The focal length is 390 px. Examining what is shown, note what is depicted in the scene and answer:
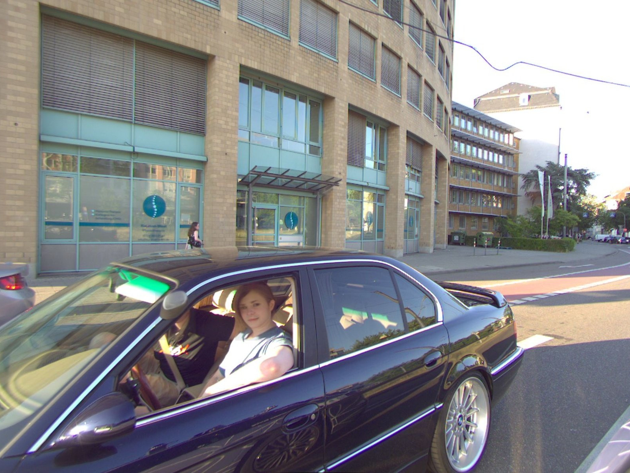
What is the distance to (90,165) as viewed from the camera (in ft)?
44.9

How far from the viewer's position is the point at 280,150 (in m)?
15.4

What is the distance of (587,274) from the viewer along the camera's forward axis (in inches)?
618

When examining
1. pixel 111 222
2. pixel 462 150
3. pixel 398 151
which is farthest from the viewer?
pixel 462 150

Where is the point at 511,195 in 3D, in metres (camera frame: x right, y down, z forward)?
(29.20, -5.83, 57.60)

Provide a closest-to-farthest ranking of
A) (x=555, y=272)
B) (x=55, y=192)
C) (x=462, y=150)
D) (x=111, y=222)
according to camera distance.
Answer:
(x=55, y=192)
(x=111, y=222)
(x=555, y=272)
(x=462, y=150)

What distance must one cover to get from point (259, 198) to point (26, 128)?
8.35 m

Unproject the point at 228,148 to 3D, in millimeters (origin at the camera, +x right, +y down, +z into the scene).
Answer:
(-2902, -2847, 13105)

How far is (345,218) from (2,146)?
11887 mm

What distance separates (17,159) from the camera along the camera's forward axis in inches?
388

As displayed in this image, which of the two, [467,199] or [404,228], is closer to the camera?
[404,228]

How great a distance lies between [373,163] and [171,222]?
12.6m

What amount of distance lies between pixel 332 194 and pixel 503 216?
40907 mm

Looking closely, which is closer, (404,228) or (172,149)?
(172,149)

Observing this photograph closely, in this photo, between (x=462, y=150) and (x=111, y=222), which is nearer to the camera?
(x=111, y=222)

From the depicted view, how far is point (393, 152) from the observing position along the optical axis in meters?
20.8

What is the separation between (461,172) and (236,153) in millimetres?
42267

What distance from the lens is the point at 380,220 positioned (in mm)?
21164

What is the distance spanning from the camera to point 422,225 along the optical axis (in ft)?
83.6

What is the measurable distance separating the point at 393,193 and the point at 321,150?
569 cm

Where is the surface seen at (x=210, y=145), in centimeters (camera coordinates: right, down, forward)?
(-348, -292, 1304)

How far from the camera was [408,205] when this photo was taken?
23575mm

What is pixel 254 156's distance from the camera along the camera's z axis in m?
14.7
